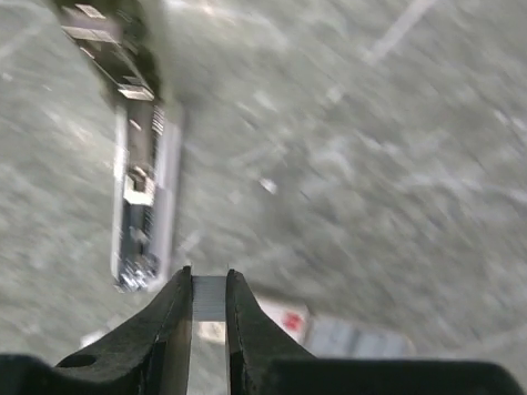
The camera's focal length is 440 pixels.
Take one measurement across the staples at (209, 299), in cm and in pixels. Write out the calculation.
Actual size ~ 1.7 cm
Endpoints: (209, 275), (209, 321)
Size in the image = 321 - 275 = 46 px
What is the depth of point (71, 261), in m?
0.244
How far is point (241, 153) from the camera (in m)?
0.226
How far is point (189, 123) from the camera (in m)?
0.222
